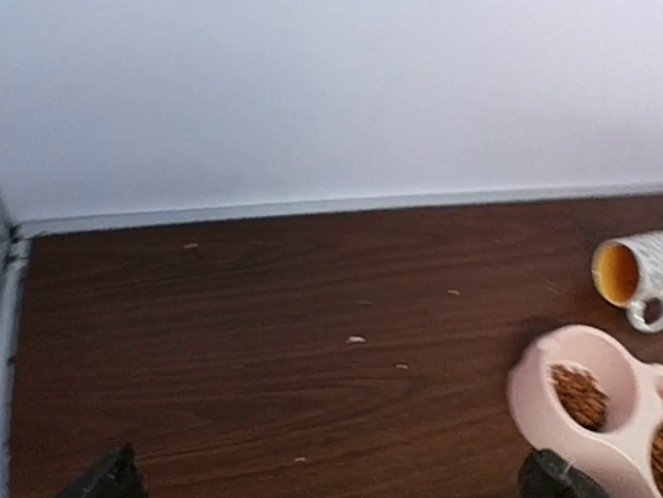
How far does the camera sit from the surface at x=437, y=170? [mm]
Around 642 mm.
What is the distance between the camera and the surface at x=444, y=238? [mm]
Around 615 mm.
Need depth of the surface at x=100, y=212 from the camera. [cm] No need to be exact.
Around 55 cm.
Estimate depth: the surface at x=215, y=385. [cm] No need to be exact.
Around 45 cm.
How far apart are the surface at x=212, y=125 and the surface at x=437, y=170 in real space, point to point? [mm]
Around 305 mm.
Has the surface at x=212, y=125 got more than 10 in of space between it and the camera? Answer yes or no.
Yes.
